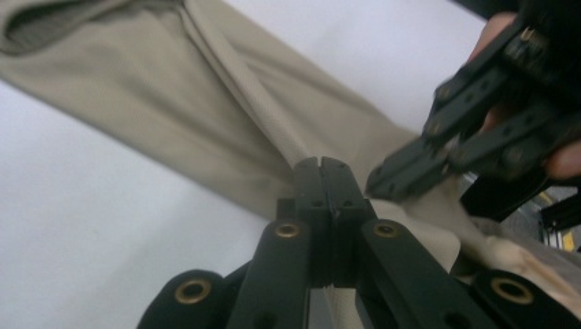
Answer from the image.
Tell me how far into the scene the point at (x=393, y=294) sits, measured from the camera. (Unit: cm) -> 5.3 centimetres
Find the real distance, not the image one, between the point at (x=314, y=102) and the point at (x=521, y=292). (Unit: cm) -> 17.7 centimetres
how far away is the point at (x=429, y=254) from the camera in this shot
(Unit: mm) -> 60 millimetres
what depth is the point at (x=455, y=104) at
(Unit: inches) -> 6.1 inches
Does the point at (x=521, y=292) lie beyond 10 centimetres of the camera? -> no
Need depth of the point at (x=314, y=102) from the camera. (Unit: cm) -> 21.5 centimetres
